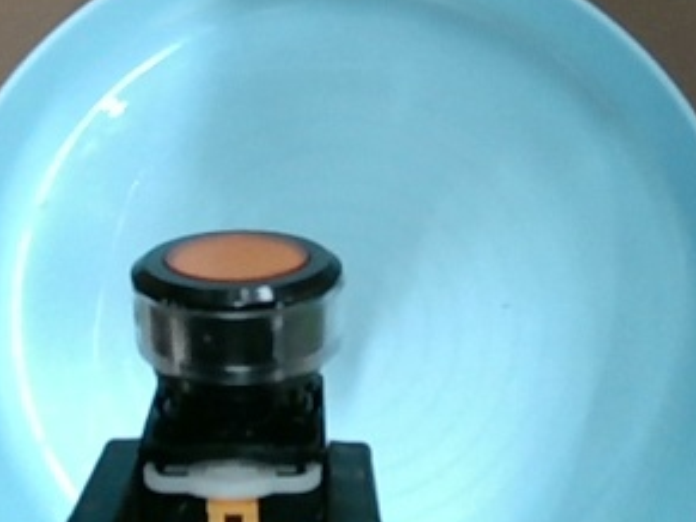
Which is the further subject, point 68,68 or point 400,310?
point 400,310

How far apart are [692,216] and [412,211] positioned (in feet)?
0.202

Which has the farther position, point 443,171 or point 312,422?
point 443,171

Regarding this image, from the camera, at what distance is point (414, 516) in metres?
0.228

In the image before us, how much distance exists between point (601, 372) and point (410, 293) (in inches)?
1.90

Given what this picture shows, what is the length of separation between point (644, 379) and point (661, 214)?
3.9 centimetres

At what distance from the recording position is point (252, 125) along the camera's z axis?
21.0cm

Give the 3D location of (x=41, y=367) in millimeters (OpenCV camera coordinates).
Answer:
(-72, 25, 217)

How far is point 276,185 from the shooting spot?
0.699 ft

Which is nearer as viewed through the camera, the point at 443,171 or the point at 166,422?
the point at 166,422

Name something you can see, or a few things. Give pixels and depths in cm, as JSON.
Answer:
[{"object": "tiny black-bodied orange switch", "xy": [233, 307], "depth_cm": 13.3}]

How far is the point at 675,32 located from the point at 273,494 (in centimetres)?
14.5

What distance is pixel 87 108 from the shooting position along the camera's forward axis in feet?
0.672

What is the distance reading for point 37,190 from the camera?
0.208 metres

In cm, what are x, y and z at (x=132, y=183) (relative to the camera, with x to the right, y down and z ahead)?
(-5.0, -1.8, 21.1)

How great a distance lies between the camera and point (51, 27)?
0.694ft

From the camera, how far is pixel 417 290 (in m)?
0.219

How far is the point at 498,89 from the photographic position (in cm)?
20.9
